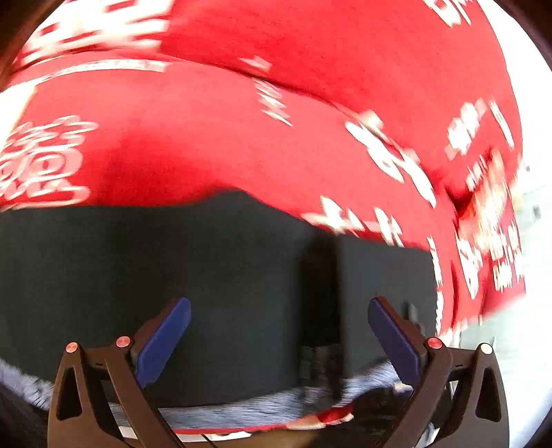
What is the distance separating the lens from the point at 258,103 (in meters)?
0.279

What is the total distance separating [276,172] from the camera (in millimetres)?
238

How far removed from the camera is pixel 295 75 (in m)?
0.296

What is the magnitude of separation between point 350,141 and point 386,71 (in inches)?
6.44

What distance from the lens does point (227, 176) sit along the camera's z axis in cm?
20.9

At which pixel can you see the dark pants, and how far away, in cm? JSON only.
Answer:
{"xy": [214, 282], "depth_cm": 15.2}

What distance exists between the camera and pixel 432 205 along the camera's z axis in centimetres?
49.2

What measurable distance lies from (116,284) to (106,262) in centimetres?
1.7

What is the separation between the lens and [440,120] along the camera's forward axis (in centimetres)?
33.6

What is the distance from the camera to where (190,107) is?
228 mm

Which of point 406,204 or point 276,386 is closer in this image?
point 276,386

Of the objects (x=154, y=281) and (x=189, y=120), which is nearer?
(x=154, y=281)

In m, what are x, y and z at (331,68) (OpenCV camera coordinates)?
(0.091, -0.283, 0.274)

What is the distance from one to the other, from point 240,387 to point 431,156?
0.668 meters

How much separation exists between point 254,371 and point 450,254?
0.639 m

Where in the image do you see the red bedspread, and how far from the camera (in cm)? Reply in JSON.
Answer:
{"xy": [214, 137], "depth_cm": 22.0}

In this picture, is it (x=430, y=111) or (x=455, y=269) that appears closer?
(x=430, y=111)

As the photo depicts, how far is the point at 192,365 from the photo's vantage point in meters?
0.126

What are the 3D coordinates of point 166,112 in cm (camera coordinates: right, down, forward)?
(-14.4, -15.7, 21.4)
